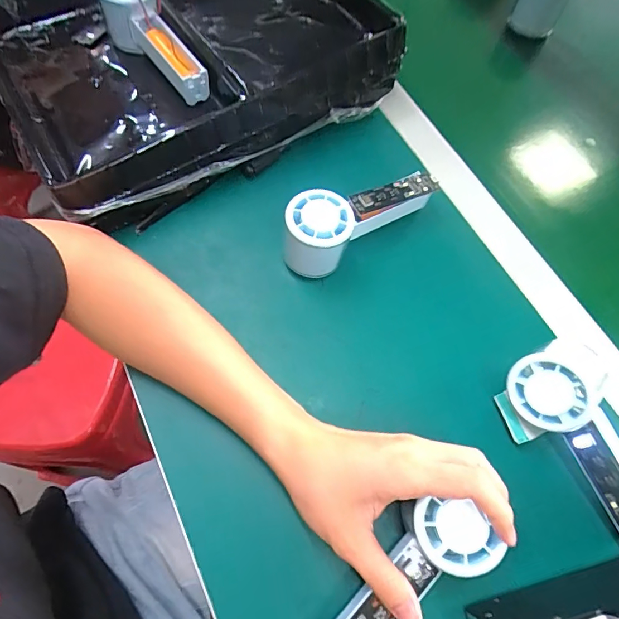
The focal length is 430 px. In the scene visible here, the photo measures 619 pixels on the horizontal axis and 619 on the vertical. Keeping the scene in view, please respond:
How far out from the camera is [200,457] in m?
0.341

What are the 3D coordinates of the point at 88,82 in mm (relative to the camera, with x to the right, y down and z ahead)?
(-231, -238, 449)

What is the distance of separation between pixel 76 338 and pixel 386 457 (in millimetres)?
470

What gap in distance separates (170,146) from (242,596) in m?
0.362

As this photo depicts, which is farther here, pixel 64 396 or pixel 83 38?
pixel 64 396

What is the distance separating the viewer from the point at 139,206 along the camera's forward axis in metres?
0.398

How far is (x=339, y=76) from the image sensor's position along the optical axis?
41.6 cm

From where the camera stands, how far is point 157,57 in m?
0.419

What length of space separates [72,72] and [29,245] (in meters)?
0.258

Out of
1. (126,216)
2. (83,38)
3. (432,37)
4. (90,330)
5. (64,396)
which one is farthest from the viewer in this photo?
(432,37)

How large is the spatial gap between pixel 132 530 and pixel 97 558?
3.9cm

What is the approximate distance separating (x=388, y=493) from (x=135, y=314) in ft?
0.686

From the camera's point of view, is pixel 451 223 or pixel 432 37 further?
pixel 432 37

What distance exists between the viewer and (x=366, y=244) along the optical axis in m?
0.407

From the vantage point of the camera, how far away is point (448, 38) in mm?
1119

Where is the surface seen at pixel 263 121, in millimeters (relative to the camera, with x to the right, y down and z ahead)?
(-44, -179, 409)

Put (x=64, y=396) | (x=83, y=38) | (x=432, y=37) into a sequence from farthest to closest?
(x=432, y=37) > (x=64, y=396) > (x=83, y=38)

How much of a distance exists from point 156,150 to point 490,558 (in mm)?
390

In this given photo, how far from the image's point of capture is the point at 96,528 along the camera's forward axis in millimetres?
458

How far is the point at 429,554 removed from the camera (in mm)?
266

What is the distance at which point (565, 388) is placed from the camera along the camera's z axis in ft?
0.994

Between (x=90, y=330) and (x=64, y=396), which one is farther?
(x=64, y=396)

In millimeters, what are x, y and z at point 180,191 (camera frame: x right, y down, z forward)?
(-123, -113, 410)
